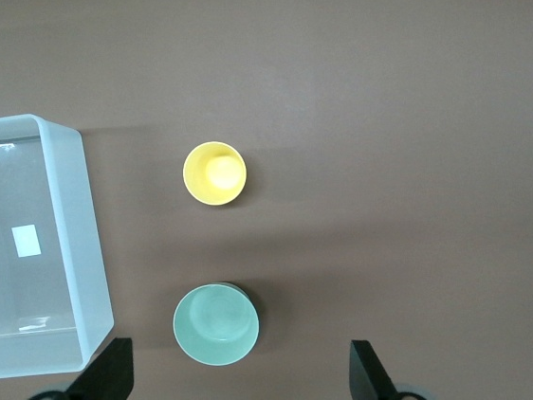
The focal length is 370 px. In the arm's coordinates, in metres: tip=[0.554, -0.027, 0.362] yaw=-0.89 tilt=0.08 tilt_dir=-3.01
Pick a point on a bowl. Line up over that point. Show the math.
Bowl: at (216, 325)
Going straight down, the gripper lands at: (270, 209)
Offset right in the picture ~ -0.084 m
Offset up in the picture ~ -0.175 m
Picture right, in the arm's axes = (cos(yaw), sin(yaw)) = (cos(-0.89), sin(-0.89)) = (0.629, -0.777)
Picture up, in the arm's axes = (-sin(yaw), cos(yaw)) = (0.777, 0.629)
Move = offset right * picture right + offset up * picture up = -0.084 * (0.629, -0.777) + (-0.175) * (0.777, 0.629) = (-0.189, -0.045) m
New position = tip + move = (0.554, -0.027) + (-0.189, -0.045) = (0.365, -0.072) m
Distance to move = sqrt((-0.189)**2 + (-0.045)**2) = 0.194 m
Lined up before moving (within 0.02 m)? 0.194 >= 0.02, so no
